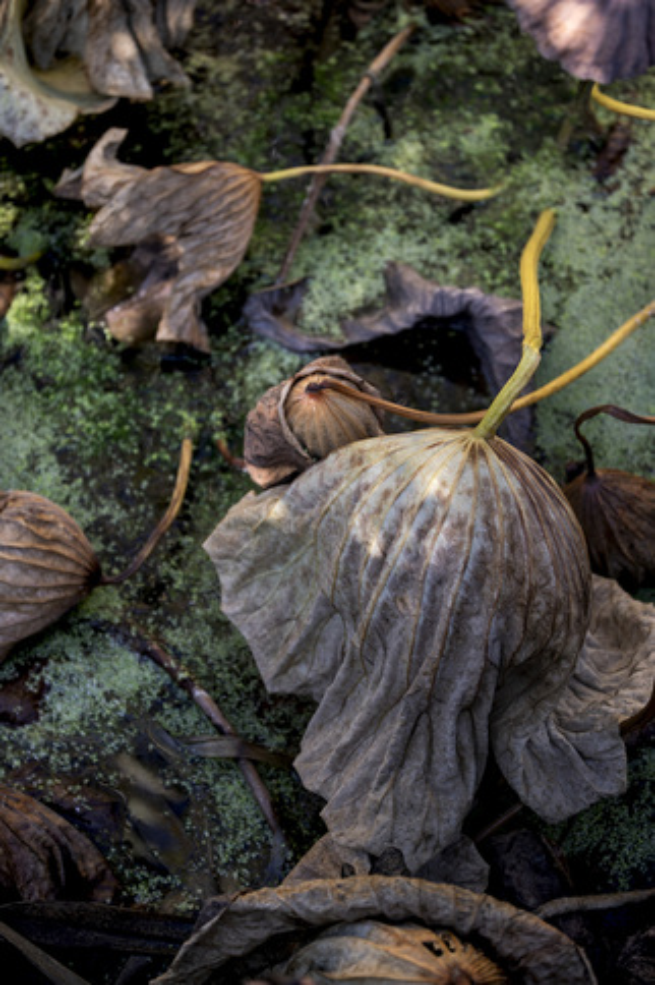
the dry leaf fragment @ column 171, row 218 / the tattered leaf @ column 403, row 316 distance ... 15.3 cm
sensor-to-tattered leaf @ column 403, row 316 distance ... 97.4 cm
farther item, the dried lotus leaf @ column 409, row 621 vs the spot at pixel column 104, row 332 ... the spot at pixel column 104, row 332
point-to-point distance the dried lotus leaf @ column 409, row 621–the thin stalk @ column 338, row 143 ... 38.2 cm
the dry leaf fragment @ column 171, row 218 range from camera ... 96.7 cm
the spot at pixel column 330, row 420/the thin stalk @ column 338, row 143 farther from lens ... the thin stalk @ column 338, row 143
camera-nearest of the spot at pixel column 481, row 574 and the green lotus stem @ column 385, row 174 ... the spot at pixel column 481, row 574
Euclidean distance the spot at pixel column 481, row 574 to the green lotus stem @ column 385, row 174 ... 33.8 cm
